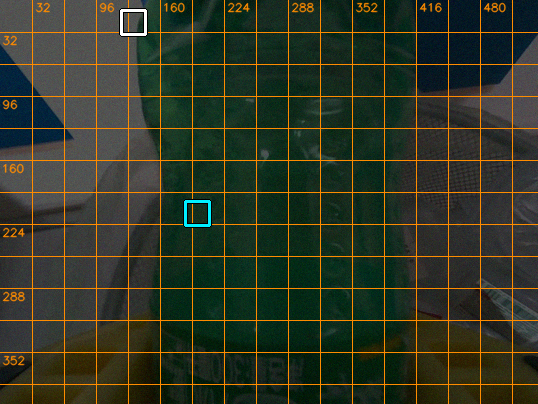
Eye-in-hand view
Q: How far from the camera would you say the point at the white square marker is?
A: about 27.9 cm
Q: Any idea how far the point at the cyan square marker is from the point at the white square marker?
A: about 28.3 cm
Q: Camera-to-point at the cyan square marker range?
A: about 6.5 cm
